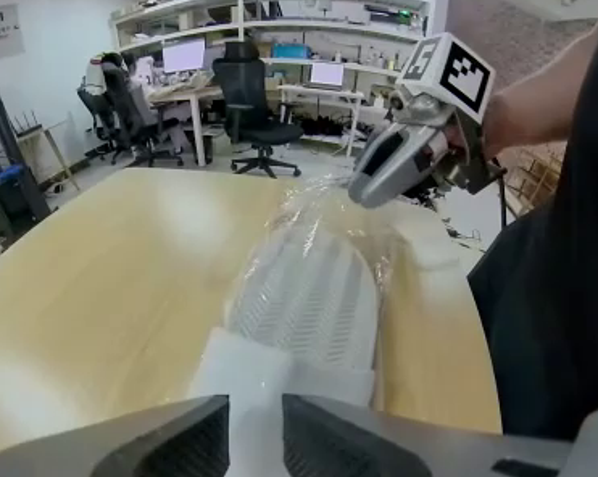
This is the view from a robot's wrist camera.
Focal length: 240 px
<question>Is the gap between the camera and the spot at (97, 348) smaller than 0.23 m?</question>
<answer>Yes.</answer>
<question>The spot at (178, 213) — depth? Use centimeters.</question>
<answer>Estimated at 30.6 cm.</answer>
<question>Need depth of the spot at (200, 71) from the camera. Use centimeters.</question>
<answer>222.3 cm or so.</answer>
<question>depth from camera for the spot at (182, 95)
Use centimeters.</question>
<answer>Approximately 193.6 cm.</answer>
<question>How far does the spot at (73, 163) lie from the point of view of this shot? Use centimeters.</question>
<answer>It's roughly 220.0 cm from the lens.</answer>
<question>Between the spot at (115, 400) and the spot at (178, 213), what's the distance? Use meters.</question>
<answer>Around 0.245 m.</answer>
